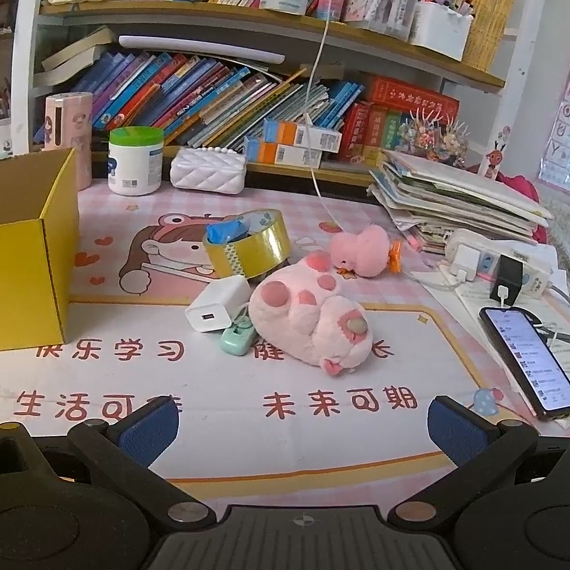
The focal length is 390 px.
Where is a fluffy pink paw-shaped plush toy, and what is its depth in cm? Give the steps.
Pixel: (299, 312)
Opposite edges: (277, 270), (343, 369)
Apparent size = sqrt((343 - 277)**2 + (369 - 270)**2) = 119 px
Actual size ~ 10.0 cm
Depth = focal length * actual size / apparent size = 390 * 10.0 / 119 = 32.8 cm
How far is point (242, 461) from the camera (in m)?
0.25
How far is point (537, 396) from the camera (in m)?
0.33
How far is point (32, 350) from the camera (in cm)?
27.9
